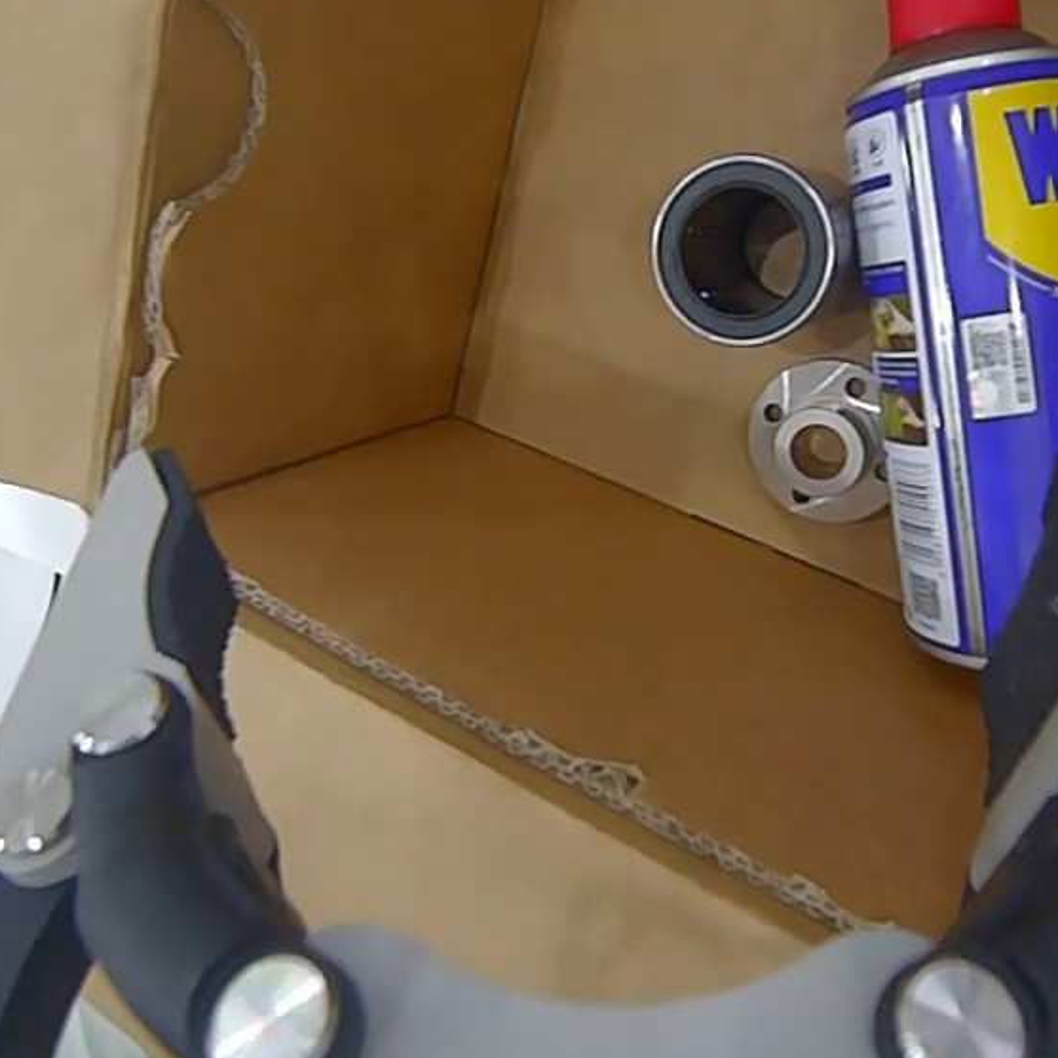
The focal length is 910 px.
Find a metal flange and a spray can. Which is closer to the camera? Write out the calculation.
Metal flange: pixel (823, 441), depth ≈ 30.9 cm
Spray can: pixel (990, 274), depth ≈ 22.5 cm
Depths: 22.5 < 30.9
Closer: spray can
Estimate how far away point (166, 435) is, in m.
0.249
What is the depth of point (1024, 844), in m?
0.069
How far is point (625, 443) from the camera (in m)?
0.346
